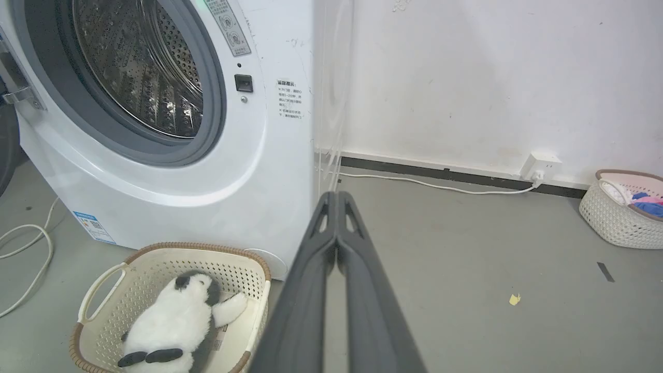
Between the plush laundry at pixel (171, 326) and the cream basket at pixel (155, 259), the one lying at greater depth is the cream basket.
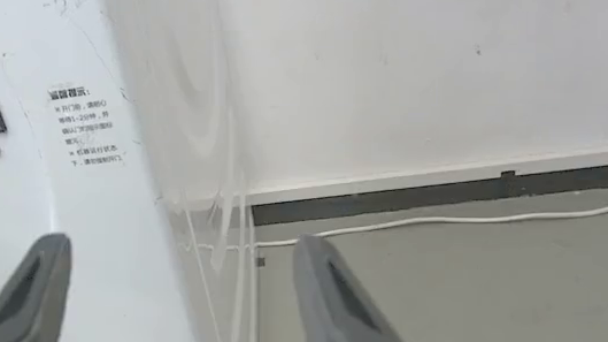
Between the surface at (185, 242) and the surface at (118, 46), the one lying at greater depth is the surface at (185, 242).
